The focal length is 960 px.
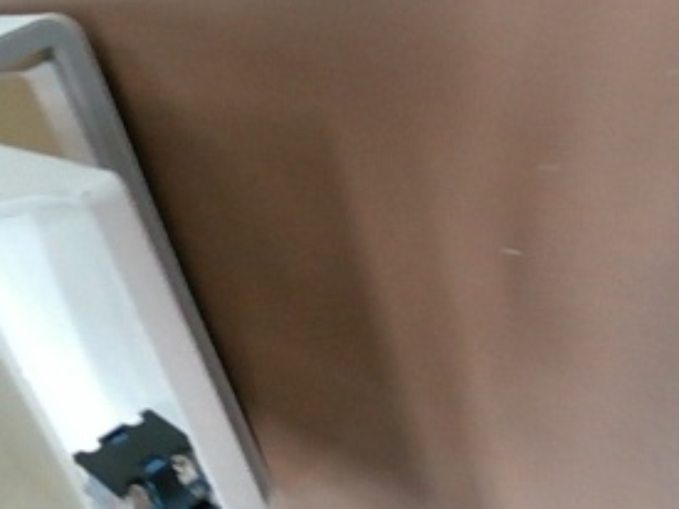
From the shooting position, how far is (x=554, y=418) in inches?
11.81

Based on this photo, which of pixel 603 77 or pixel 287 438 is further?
pixel 287 438

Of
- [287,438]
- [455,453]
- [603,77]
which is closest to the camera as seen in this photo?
[603,77]

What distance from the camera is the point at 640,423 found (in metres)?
0.270

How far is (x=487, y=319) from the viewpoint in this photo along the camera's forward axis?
0.988 feet

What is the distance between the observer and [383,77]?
0.283 meters

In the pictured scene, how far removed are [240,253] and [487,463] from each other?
14.0 cm

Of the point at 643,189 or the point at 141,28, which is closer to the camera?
the point at 643,189

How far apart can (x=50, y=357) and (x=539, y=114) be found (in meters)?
0.275

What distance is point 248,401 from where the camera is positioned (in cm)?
48.6

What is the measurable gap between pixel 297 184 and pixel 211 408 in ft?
0.327

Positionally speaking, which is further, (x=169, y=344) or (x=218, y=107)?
(x=218, y=107)

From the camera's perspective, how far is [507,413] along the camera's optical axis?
318mm

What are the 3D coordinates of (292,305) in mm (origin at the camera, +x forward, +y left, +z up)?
(398, 19, -21)

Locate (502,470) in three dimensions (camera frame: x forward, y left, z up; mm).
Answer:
(337, -58, -77)

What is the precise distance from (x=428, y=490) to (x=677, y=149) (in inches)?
8.39

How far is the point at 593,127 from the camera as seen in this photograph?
23.1 centimetres

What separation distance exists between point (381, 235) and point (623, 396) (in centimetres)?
9.8

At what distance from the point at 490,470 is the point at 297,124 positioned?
14.1 centimetres

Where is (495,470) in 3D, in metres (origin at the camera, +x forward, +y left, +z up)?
(0.342, -0.056, -0.078)

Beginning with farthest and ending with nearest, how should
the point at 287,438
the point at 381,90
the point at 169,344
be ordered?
1. the point at 287,438
2. the point at 381,90
3. the point at 169,344

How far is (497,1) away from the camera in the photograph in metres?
0.236

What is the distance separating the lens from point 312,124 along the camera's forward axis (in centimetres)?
32.3
